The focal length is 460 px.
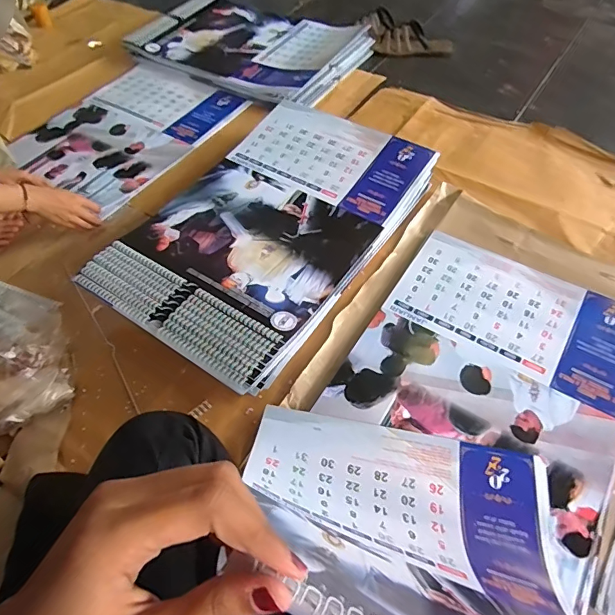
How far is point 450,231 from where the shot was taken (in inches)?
35.30

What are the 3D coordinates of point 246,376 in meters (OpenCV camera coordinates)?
(-0.088, 0.099, 0.647)

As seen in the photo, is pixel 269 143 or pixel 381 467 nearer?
pixel 381 467

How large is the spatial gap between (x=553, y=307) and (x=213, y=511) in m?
0.76

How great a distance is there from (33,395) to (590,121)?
1.28 metres

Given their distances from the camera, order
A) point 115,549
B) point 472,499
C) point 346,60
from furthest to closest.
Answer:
point 346,60 > point 472,499 > point 115,549

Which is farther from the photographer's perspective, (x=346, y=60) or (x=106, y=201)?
(x=346, y=60)

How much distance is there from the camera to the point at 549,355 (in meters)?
0.73

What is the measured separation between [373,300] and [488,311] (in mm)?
187

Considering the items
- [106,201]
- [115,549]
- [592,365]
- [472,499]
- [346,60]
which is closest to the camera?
[115,549]

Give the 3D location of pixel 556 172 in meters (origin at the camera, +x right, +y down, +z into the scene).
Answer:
(0.518, -0.280, 1.004)

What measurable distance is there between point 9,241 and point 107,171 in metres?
0.26

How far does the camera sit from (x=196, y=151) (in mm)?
1038

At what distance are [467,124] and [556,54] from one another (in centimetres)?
41.4

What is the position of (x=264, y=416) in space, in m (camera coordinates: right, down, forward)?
(-0.062, 0.158, 0.648)

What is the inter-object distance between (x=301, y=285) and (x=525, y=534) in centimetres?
46.2

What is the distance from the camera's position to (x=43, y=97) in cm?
116.7

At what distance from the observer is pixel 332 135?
978 mm

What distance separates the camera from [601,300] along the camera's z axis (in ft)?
2.59

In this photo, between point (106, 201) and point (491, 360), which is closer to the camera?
point (491, 360)

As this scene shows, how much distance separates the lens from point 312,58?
4.113 feet

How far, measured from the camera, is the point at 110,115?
1126mm

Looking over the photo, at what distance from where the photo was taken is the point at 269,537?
16.9cm
